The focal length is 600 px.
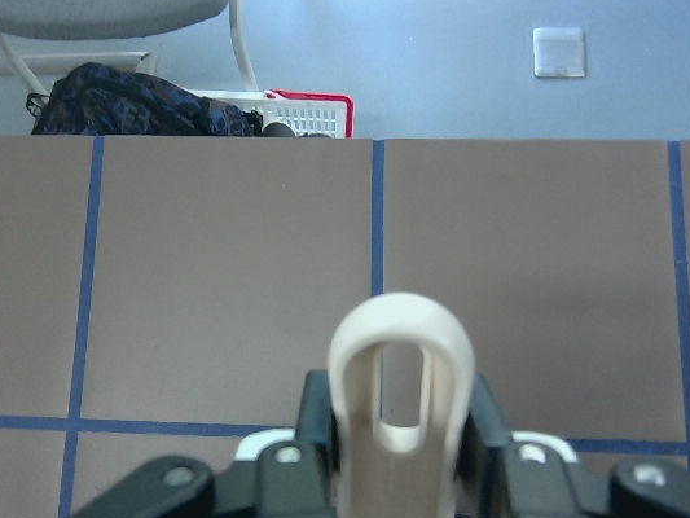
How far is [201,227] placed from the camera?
475 mm

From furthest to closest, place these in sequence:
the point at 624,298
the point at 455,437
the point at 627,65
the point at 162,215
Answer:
1. the point at 627,65
2. the point at 162,215
3. the point at 624,298
4. the point at 455,437

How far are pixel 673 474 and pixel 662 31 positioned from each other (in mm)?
1513

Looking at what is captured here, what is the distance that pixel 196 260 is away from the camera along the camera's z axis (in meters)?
0.472

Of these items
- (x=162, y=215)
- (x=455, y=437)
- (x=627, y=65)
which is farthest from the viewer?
(x=627, y=65)

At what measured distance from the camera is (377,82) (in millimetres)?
1363

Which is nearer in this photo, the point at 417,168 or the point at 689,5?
the point at 417,168

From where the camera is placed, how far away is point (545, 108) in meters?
1.324

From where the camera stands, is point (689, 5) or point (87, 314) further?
point (689, 5)

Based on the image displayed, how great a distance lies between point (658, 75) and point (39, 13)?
4.035 feet

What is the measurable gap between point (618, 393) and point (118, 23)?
2.909 feet

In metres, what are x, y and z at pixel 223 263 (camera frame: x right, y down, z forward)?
(-0.096, 0.004, 0.471)

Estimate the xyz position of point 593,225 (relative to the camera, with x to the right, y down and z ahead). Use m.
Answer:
(0.187, -0.025, 0.450)

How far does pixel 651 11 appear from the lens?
136.3 cm

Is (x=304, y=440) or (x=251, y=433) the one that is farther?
(x=251, y=433)

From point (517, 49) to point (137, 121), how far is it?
847mm

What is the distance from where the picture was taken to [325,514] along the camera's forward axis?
8.8cm

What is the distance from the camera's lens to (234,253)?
0.471 m

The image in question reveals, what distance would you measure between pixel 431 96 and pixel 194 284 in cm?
100.7

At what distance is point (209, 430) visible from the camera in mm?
446

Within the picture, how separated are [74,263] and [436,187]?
0.962ft

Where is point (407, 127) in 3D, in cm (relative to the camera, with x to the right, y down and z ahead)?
(13.8, -29.1, 133.1)

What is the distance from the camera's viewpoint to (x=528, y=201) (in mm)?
456
